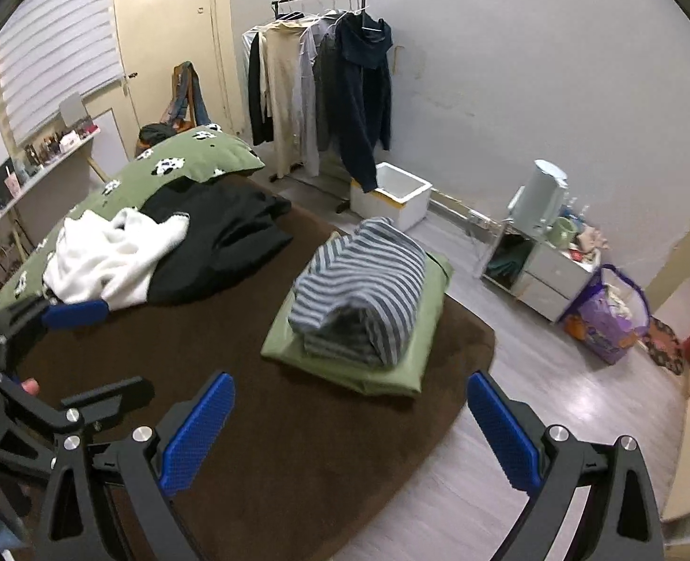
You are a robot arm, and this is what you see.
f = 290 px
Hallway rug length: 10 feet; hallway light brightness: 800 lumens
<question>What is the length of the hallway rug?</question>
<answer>10 feet</answer>
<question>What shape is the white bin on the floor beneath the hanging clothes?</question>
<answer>Rectangular, like an open box</answer>
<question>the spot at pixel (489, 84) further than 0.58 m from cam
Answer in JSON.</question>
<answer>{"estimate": true}</answer>
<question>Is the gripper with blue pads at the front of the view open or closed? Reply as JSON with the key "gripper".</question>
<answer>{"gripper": "open"}</answer>
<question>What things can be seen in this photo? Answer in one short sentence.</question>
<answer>There is a bed with folded and loose clothes and a green pillow on it, a clothes rack, a white bin, a small white cabinet, a purple bag and a door.</answer>
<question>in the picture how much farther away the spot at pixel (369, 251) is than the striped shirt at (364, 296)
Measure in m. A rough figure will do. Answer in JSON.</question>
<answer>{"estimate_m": 0.11}</answer>
